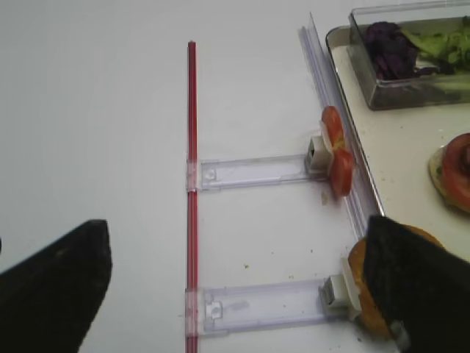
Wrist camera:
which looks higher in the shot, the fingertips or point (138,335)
the fingertips
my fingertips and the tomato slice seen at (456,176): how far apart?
313 millimetres
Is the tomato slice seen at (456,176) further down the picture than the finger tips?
no
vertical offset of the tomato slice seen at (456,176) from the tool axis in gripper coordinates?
down: 73 millimetres
